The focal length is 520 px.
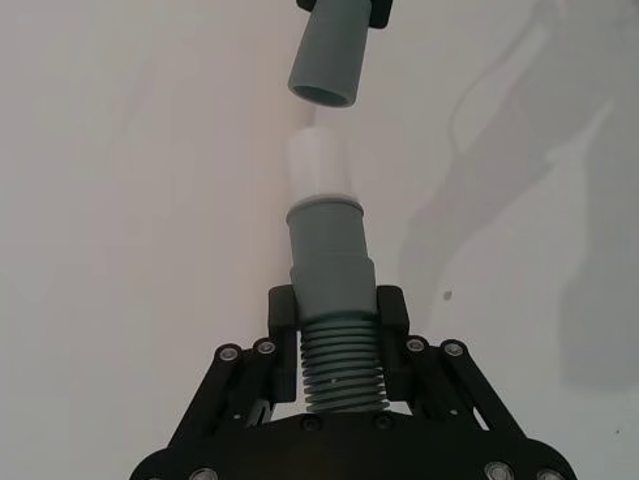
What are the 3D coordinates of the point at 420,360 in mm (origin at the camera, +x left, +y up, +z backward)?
(-27, -32, -136)

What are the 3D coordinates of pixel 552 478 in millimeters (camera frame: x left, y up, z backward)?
(-43, -44, -93)

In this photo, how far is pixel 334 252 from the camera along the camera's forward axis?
0.149 meters

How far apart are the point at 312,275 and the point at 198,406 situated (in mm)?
48

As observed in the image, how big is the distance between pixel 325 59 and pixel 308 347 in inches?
3.57

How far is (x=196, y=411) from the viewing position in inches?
4.64

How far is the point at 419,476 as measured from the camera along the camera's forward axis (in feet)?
0.304

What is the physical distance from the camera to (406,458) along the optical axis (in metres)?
0.097

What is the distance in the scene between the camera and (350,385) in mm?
137

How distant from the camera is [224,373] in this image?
0.131 m

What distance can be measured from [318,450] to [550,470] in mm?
44

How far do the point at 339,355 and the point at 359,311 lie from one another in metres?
0.013

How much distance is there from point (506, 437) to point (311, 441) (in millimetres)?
39

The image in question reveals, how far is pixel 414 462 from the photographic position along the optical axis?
3.78 inches

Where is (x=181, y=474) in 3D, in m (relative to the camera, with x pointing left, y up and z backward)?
(0.025, -0.043, -0.093)

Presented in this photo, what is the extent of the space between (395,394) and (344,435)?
4.0cm

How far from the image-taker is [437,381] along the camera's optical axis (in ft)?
0.422

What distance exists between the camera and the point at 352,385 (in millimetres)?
137
